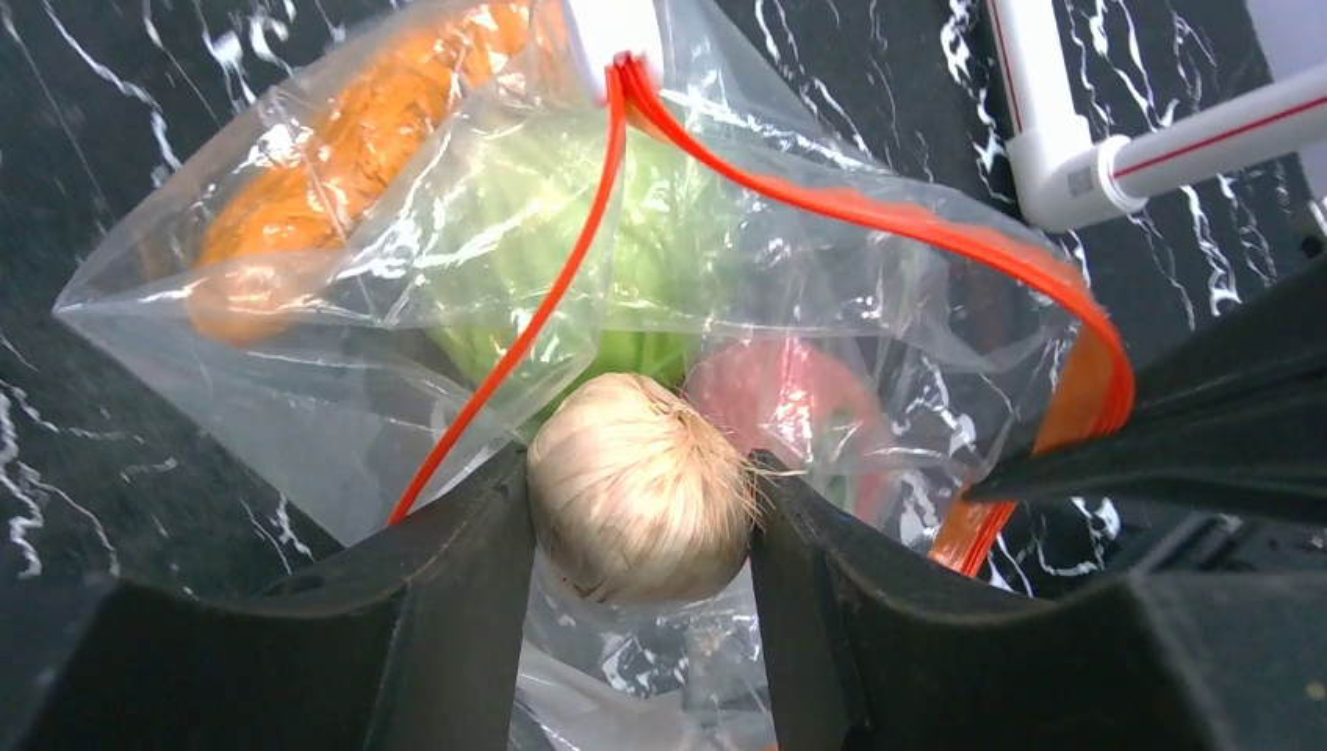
Relative to the camera, the garlic bulb sits at a depth of 5 in.
